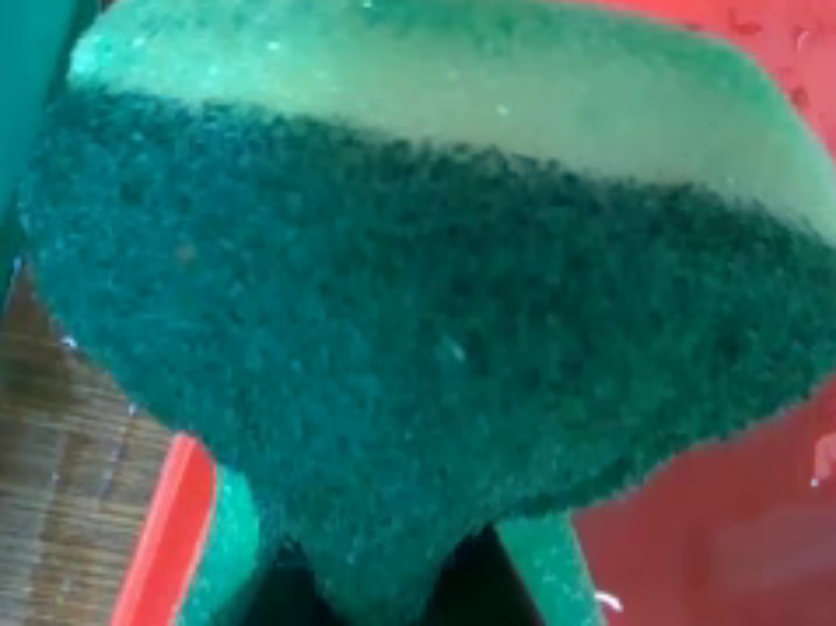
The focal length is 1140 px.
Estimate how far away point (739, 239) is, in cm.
7.2
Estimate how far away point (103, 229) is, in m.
0.073
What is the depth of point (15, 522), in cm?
24.6
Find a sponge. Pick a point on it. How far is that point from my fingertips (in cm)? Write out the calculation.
Where the fingertips would meet: pixel (386, 569), depth ~ 9.5 cm
Sponge: pixel (442, 218), depth ~ 7.0 cm
Forward = object depth - fingertip depth = 7.0 - 9.5 = -2.5 cm
Right of the fingertips ~ 0.4 cm
Down from the fingertips ~ -3.1 cm
Straight-line distance = sqrt(forward**2 + right**2 + down**2) = sqrt((-2.5)**2 + 0.4**2 + (-3.1)**2) = 4.0 cm
